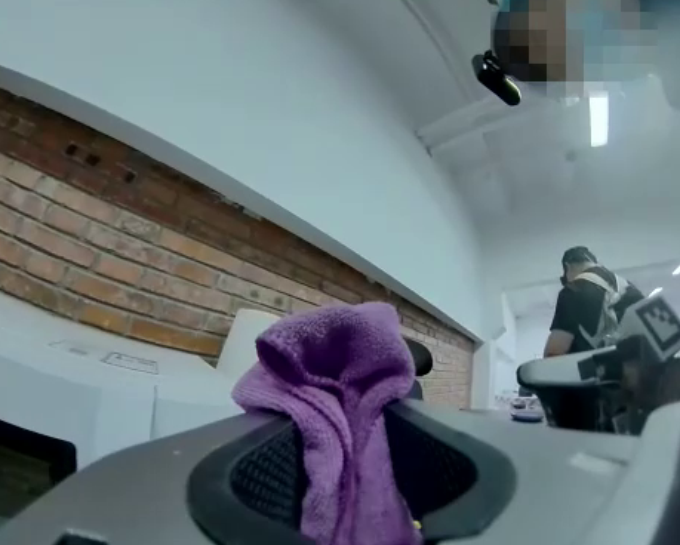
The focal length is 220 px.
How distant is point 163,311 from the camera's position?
0.470 metres

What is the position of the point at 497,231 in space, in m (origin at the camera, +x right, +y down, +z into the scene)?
(2.041, -0.561, 2.567)

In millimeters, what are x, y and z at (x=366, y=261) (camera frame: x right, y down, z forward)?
(103, -44, 860)

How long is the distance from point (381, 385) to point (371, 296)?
97.0 cm

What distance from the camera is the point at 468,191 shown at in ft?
7.800

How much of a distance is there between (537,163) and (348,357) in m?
3.007

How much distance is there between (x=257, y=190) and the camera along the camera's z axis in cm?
56.5

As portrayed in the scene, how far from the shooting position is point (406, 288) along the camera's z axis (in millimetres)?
1050

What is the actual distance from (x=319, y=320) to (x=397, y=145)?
1.478 meters

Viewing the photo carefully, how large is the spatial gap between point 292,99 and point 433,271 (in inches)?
44.81

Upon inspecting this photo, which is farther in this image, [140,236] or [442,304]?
[442,304]

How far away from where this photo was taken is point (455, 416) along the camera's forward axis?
2.88 inches

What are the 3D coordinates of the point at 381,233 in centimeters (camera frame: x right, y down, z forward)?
(17.8, -17.1, 95.4)

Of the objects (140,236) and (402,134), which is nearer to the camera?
(140,236)

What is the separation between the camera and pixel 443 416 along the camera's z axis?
7.4 centimetres

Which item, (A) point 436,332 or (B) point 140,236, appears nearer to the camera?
(B) point 140,236

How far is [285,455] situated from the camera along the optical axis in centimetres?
7.3

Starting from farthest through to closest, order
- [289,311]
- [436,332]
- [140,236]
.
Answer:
[436,332], [289,311], [140,236]

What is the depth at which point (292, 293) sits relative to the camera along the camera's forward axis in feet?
2.470

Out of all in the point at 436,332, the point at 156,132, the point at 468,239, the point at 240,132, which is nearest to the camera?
the point at 156,132

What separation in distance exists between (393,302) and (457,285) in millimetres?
758

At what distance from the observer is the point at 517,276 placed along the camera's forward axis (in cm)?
227.5

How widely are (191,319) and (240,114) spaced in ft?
1.937
